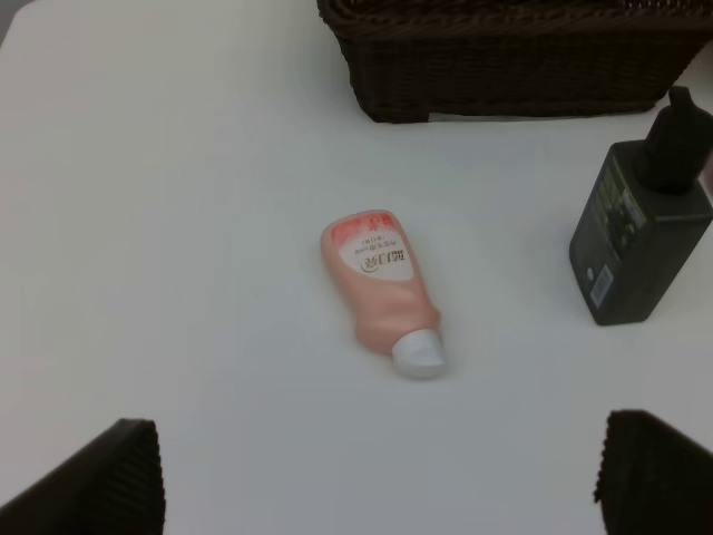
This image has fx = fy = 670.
The side of the gripper that the dark green rectangular pump bottle is on is the right.
The side-to-side move that centers the gripper on the white cap is 31 millimeters right.
The distance separating the white label from the fingertips is 293 millimeters.
The fingertips would draw even with the dark green rectangular pump bottle after a forward move of 232 millimeters.
